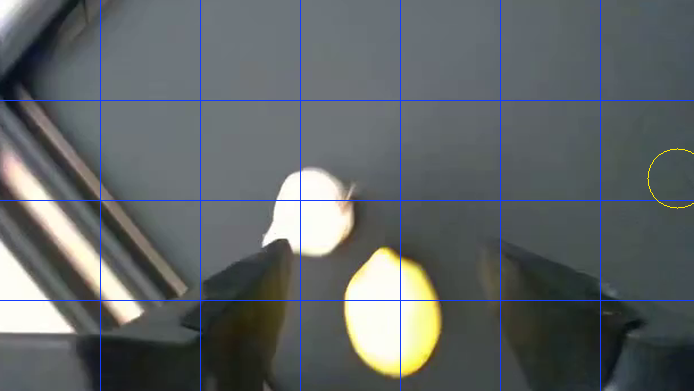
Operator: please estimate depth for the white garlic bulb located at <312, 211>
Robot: 21.6 cm from the camera.
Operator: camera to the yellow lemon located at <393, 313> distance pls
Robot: Somewhere near 20.6 cm.
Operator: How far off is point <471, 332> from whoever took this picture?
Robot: The camera is 24.4 cm from point <471, 332>.
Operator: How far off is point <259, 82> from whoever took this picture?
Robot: Its depth is about 25.6 cm.
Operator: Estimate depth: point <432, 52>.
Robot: Looks like 23.5 cm.
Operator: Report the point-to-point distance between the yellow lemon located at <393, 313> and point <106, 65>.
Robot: About 27.2 cm, straight-line.
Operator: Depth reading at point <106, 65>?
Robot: Estimated at 27.5 cm.
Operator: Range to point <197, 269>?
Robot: Maybe 27.5 cm.
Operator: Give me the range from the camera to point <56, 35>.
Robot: Estimated at 27.6 cm.
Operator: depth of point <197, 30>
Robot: It's 26.1 cm away.
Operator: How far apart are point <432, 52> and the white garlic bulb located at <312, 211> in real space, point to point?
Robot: Roughly 12.7 cm.
